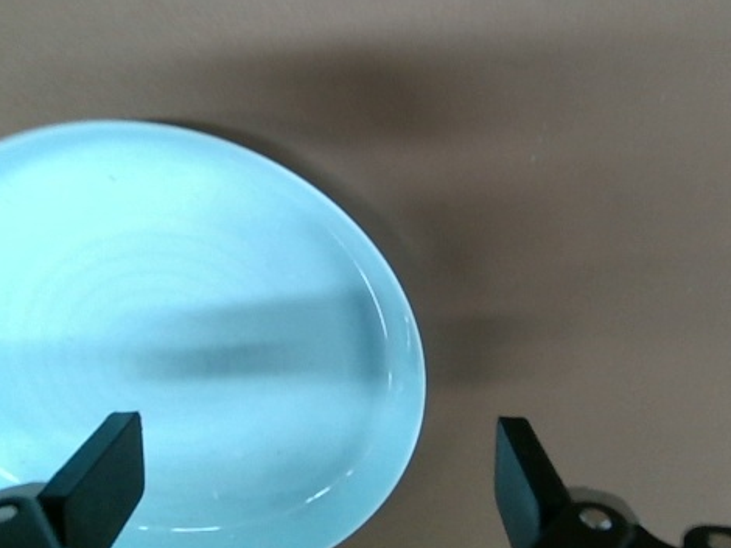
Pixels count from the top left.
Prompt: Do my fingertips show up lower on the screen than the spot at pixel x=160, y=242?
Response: Yes.

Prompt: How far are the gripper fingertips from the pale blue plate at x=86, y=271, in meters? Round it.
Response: 0.10 meters.

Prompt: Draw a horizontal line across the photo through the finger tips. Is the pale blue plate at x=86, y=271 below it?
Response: No.

